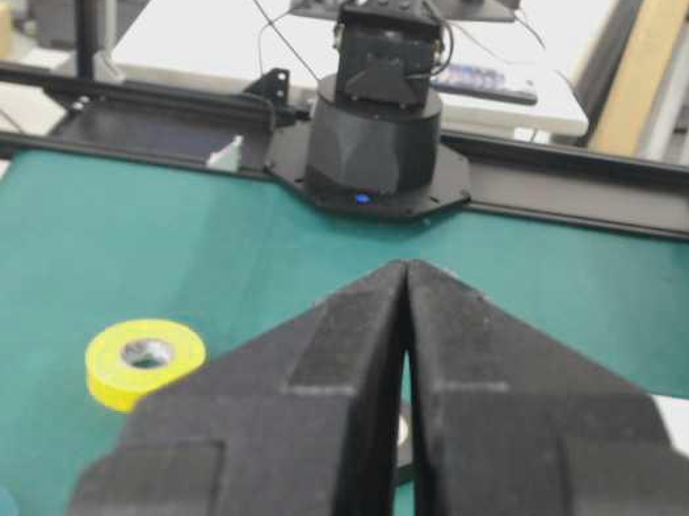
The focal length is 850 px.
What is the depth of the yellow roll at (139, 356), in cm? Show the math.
Physical size ≈ 7.5 cm
Endpoints: (88, 388), (187, 327)
Size in pixels = √((187 - 88)² + (388 - 327)²) = 116 px
Depth = focal length · physical size / size in pixels = 850 · 7.5 / 116 = 55.0 cm
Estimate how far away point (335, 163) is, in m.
0.779
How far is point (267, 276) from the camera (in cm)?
67.5
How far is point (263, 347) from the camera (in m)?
0.107
